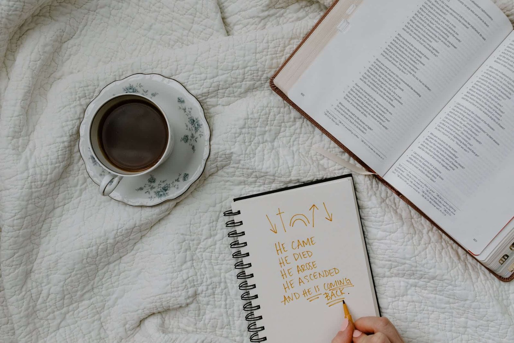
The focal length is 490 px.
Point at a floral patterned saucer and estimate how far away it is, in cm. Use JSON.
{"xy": [182, 148], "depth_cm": 53.9}
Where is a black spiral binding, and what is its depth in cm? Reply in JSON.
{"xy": [244, 278], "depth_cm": 56.3}
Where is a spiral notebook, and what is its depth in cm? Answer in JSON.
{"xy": [301, 260], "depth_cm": 56.4}
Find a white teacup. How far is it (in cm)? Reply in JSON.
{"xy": [105, 157], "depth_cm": 50.8}
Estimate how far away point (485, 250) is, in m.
0.525
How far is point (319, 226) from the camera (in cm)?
56.1
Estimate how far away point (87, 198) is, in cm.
57.9
